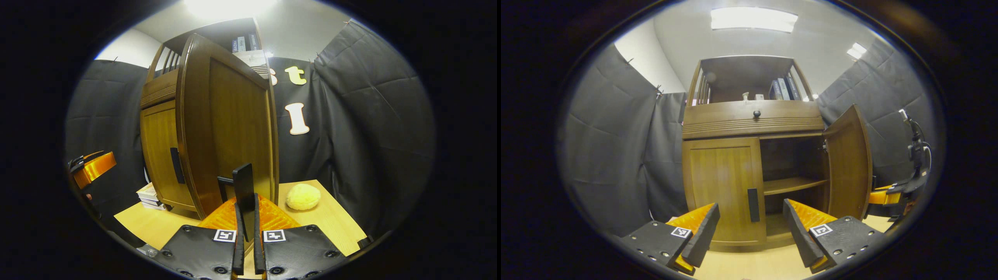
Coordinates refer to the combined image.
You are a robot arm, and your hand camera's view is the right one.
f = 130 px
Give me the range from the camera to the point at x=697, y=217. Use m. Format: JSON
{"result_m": 0.096}
